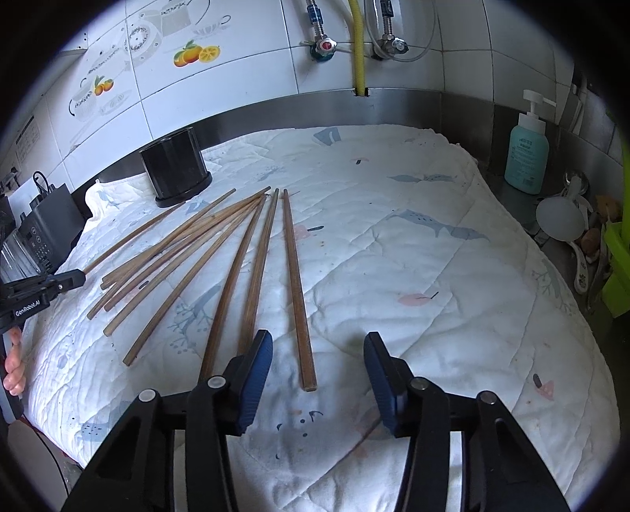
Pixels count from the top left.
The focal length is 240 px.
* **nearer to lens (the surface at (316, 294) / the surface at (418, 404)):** surface at (418, 404)
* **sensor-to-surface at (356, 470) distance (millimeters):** 76
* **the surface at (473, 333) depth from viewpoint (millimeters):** 117
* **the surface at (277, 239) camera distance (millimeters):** 210
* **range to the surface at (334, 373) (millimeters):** 115
